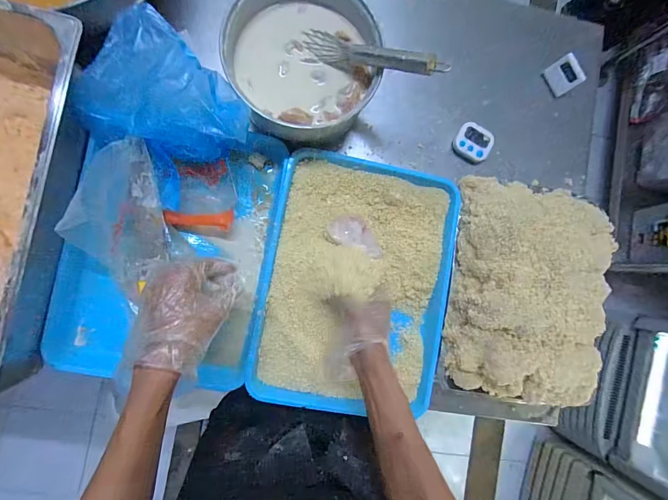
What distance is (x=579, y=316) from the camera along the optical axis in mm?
547

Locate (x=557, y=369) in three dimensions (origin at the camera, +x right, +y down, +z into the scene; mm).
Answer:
(361, 193, 564)

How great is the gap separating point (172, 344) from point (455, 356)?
424 mm

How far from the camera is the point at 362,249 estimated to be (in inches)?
21.59

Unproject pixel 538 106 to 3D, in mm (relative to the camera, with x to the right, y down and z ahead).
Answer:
(402, -284, 689)

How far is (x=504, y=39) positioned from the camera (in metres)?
0.711

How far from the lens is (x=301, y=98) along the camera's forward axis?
55.0 cm

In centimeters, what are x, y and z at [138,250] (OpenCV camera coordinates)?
(-30.6, 0.0, 54.6)

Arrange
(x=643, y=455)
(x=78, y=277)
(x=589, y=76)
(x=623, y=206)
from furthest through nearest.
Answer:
(x=623, y=206)
(x=643, y=455)
(x=589, y=76)
(x=78, y=277)

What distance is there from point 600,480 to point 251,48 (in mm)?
1697

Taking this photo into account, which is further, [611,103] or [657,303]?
[611,103]

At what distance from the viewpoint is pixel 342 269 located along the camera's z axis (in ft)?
1.761

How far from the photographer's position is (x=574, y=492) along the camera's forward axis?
4.262 feet

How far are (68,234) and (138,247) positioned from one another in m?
0.116

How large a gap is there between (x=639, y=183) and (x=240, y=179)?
1670 mm

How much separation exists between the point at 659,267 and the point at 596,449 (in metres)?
0.708

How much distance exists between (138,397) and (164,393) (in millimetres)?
23

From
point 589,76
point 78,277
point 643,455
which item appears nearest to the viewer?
point 78,277

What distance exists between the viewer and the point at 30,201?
1.370 feet

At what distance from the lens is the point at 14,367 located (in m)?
0.488

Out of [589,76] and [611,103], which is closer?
[589,76]

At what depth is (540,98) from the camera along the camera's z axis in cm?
68.9

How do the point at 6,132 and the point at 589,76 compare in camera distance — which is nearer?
the point at 6,132
